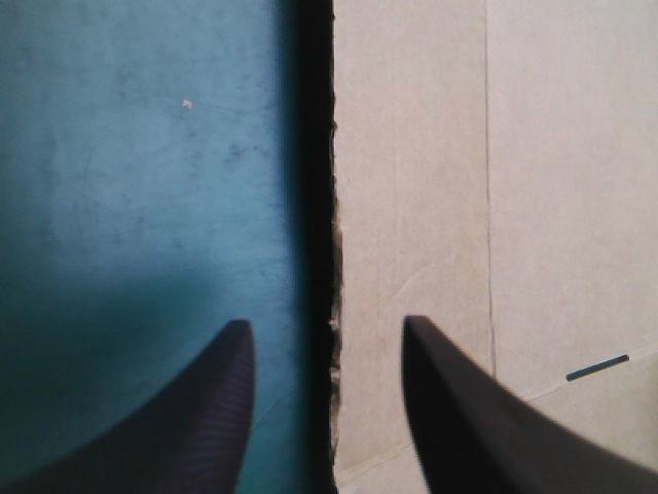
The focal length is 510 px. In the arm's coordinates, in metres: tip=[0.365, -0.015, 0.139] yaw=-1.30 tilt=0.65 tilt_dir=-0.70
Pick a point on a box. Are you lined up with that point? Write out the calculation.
Box: pixel (494, 206)
Where the gripper would land if lowered straight down: (223, 311)
Error right in the picture: about 0.145 m
Error up in the picture: about 0.035 m
Picture right, in the arm's axes = (cos(yaw), sin(yaw)) = (cos(-1.30), sin(-1.30)) = (0.267, -0.964)
Picture up, in the arm's axes = (-sin(yaw), cos(yaw)) = (0.964, 0.267)
Move = error right * picture right + error up * picture up = 0.145 * (0.267, -0.964) + 0.035 * (0.964, 0.267) = (0.072, -0.130) m
Target = tip + move = (0.365, -0.015) + (0.072, -0.130) = (0.437, -0.145) m
Distance to move = sqrt(0.072^2 + (-0.130)^2) = 0.149 m
Lined up (within 0.02 m)? 0.149 >= 0.02, so no
